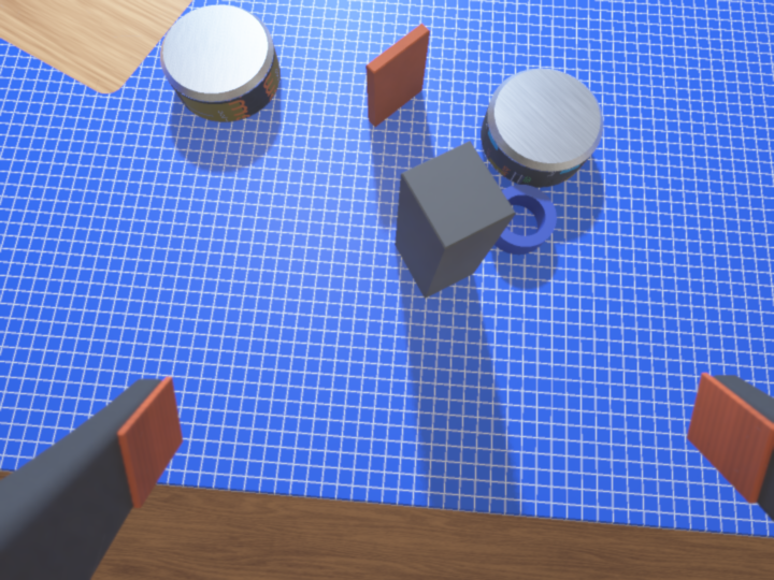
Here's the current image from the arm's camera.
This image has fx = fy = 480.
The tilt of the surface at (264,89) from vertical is 0°.
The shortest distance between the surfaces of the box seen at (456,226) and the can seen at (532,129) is 58 mm.
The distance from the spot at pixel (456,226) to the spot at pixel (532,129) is 150 mm.
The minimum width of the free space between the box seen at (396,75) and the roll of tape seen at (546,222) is 108 mm.
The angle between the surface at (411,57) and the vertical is 0°.
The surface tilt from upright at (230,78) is 90°.
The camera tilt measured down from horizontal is 76°.
